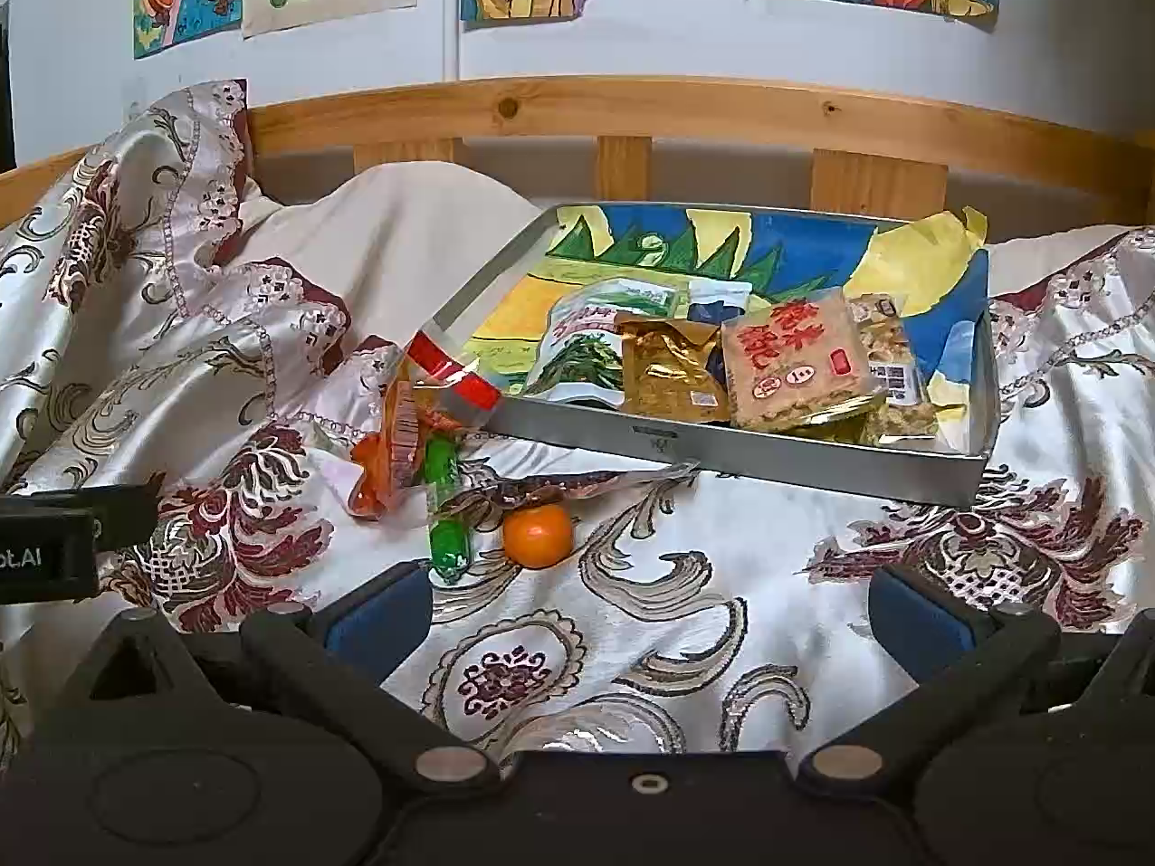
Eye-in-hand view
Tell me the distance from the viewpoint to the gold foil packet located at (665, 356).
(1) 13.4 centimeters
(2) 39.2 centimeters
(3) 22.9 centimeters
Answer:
2
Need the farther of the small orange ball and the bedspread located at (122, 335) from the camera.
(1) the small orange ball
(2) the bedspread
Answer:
2
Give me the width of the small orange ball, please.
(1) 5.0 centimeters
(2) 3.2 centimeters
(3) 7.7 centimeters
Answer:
2
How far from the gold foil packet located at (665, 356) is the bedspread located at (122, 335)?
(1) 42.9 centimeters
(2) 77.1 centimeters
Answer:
1
